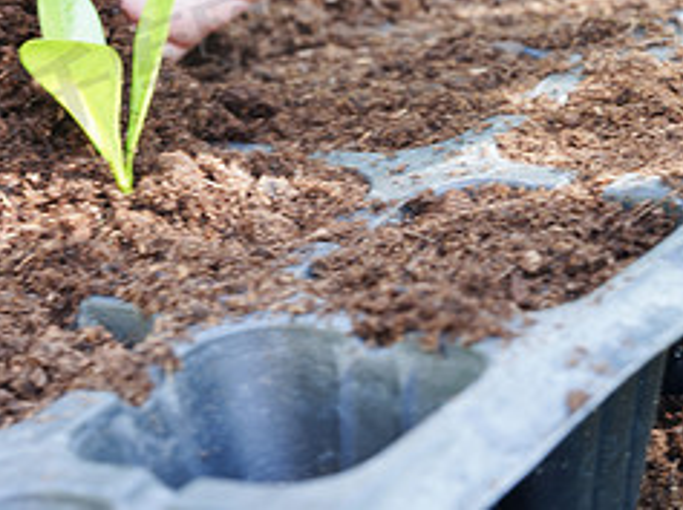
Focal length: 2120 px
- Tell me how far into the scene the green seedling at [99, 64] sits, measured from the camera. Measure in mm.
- Roughly 358mm.
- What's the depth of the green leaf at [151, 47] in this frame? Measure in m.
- Roughly 0.371m.
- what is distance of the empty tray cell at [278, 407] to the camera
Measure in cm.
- Roughly 32.5cm.
